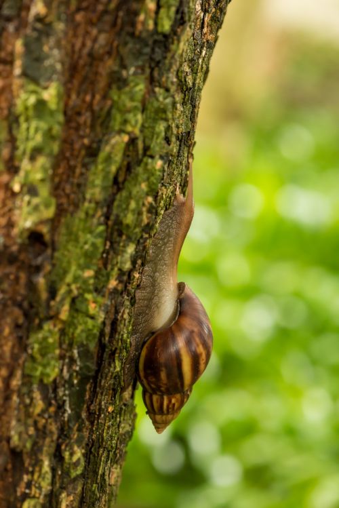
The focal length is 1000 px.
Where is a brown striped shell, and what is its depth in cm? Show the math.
Pixel: (175, 360)
Opposite edges: (153, 424), (196, 296)
Apparent size = sqrt((196 - 153)^2 + (424 - 296)^2) = 135 px
True size: about 6.2 cm
Distance = focal length * true size / apparent size = 1000 * 6.2 / 135 = 45.9 cm
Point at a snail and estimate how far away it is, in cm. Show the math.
Pixel: (168, 321)
Opposite edges: (162, 431), (190, 161)
Apparent size = sqrt((190 - 162)^2 + (431 - 161)^2) = 271 px
True size: about 12.7 cm
Distance = focal length * true size / apparent size = 1000 * 12.7 / 271 = 46.9 cm
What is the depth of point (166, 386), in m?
0.456
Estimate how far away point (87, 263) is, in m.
0.377
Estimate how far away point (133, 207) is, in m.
0.382
